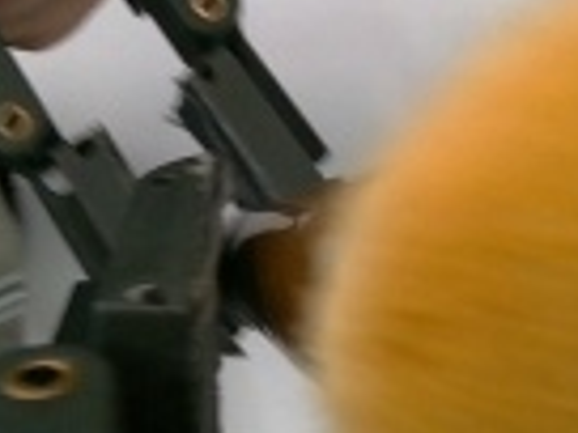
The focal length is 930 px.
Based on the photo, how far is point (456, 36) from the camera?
0.33 metres

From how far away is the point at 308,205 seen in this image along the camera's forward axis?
138 mm

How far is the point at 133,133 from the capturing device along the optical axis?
361 millimetres

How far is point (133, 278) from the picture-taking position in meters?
0.08

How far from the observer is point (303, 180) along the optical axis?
0.460 feet

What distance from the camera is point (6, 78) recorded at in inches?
5.43

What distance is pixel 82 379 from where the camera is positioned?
7.2 centimetres

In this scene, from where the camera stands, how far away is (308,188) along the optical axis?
140mm

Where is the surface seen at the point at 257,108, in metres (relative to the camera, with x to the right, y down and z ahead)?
(-0.005, -0.017, 0.143)

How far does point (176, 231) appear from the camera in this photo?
0.09 metres
